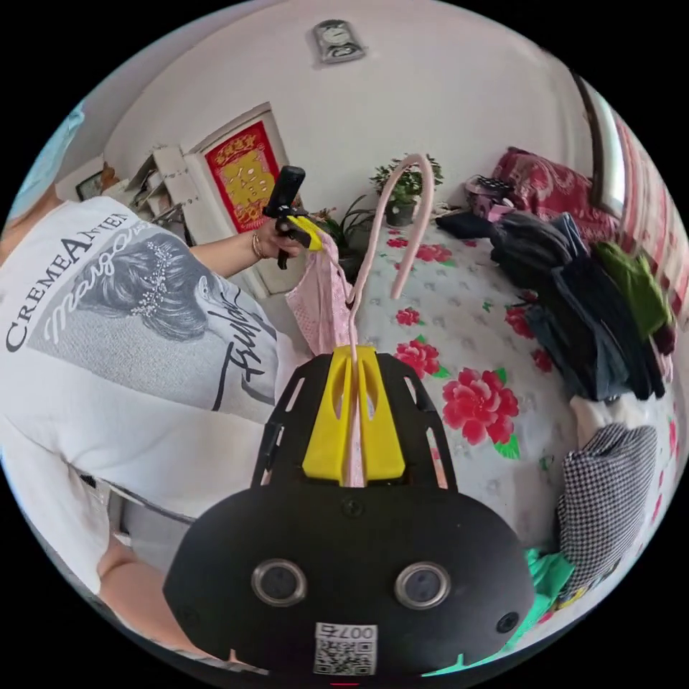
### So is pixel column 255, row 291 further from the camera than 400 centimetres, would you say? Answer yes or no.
No.

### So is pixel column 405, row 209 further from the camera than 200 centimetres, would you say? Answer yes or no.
No.

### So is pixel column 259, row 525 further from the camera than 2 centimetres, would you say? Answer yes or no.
Yes.

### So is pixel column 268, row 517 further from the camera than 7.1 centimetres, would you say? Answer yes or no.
No.

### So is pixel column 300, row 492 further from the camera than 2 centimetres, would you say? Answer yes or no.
Yes.

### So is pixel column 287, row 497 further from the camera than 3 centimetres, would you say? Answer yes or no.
Yes.

